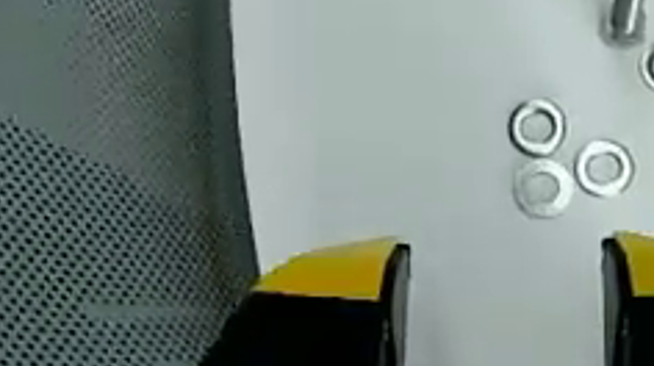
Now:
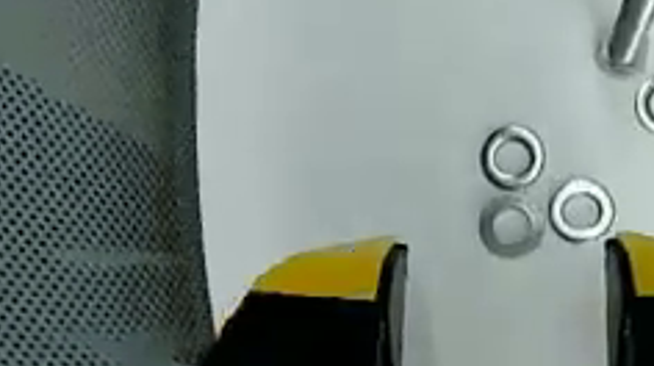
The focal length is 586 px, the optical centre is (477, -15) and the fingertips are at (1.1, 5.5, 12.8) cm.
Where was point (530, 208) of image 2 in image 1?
[557, 170]
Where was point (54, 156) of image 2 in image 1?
[78, 203]
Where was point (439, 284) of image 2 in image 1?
[450, 272]
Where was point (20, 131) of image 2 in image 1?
[35, 186]
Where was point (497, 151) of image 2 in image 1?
[522, 122]
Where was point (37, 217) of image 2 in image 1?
[63, 265]
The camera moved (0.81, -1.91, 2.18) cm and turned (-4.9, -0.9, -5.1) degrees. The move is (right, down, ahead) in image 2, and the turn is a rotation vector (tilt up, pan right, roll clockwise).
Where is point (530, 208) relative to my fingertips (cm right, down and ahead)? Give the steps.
Match in image 1: (557, 170)
Lens distortion: small
With the camera's turn undone = (557, 170) rotated by (4.9, 0.9, 5.1) degrees = (550, 123)
Parallax in y = 123 − 208 = -85 px
Pixels from centre = 123 − (-15) = 138 px
Depth = (focal length × move down − pixels from centre × move ahead) ÷ parallax = (586 × (-1.91) − 138 × 2.18) ÷ (-85) = (-1119.26 − 300.84) ÷ (-85) = -1420.1 ÷ (-85) = 16.7 cm
Right of the camera ≈ 1.6 cm
Down from the camera ≈ 6.7 cm
From the fingertips = (right, down, depth) − fingertips = (1.6, 6.7, 16.7) − (1.1, 5.5, 12.8) = (0.5, 1.2, 3.9) cm
Is that point where the fingertips would close? no
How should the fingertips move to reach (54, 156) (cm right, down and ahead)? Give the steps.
Match in image 1: (78, 203)
Lens distortion: too large to triangulate
Depth ≈ 16.1 cm
Right of the camera ≈ -15.0 cm
Down from the camera ≈ 6.1 cm
From the fingertips = (right, down, depth) − fingertips = (-15.0, 6.1, 16.1) − (1.1, 5.5, 12.8) = (-16.1, 0.6, 3.3) cm
Is that point where the fingertips would close? no
